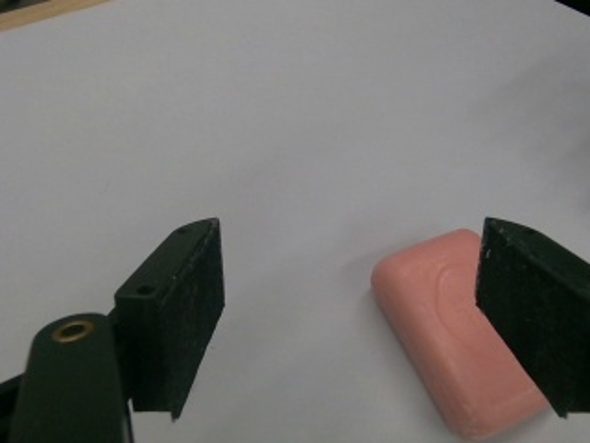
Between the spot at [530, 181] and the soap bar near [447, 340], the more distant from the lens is the spot at [530, 181].
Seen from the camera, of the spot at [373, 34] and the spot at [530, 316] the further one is the spot at [373, 34].
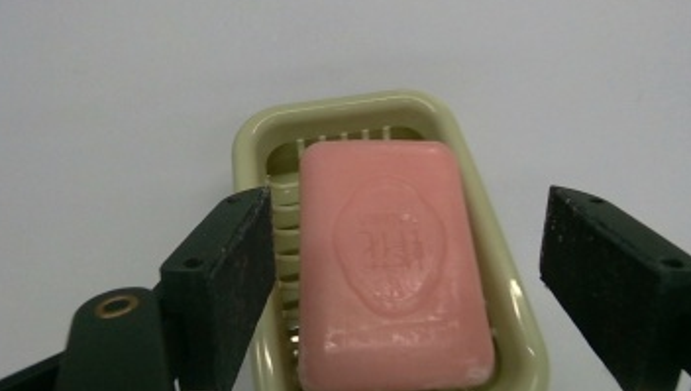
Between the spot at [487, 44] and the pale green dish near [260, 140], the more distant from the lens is the spot at [487, 44].
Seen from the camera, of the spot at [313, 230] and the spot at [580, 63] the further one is the spot at [580, 63].
